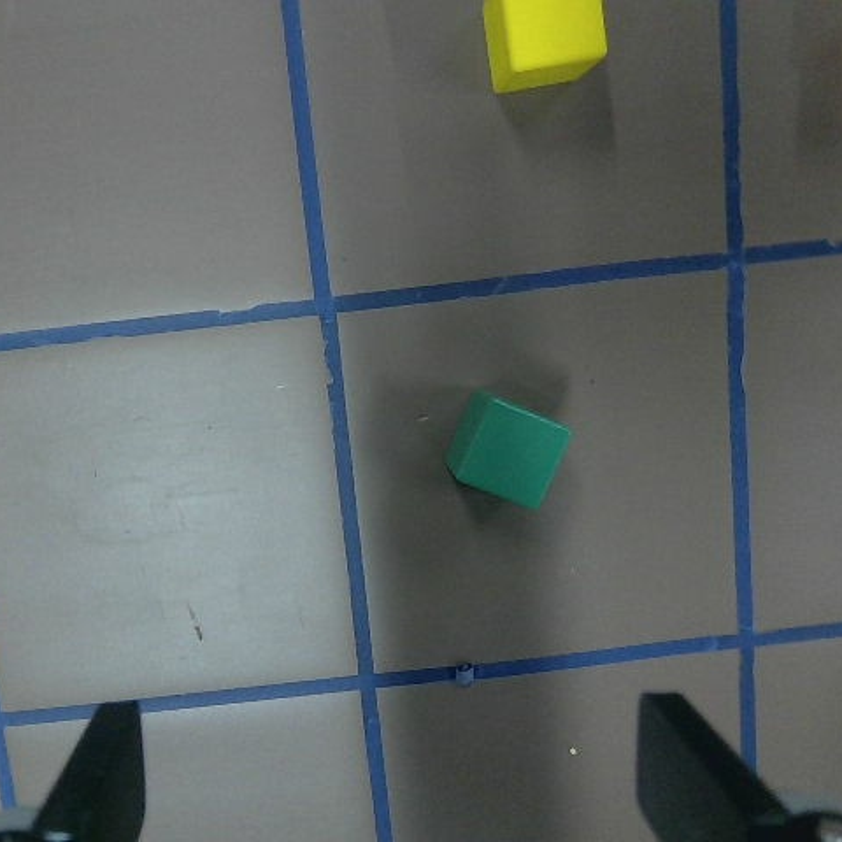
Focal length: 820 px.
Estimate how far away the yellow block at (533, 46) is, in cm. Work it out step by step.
Real span ≈ 6.2 cm
Edge pixels: (488, 46), (606, 46)
Span in pixels = 606 − 488 = 118 px
Distance from the camera = focal length × real span ÷ span in pixels = 820 × 6.2 ÷ 118 = 43.1 cm
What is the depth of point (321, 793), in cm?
53.6
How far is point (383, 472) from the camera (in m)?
0.497
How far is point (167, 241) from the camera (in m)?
0.471
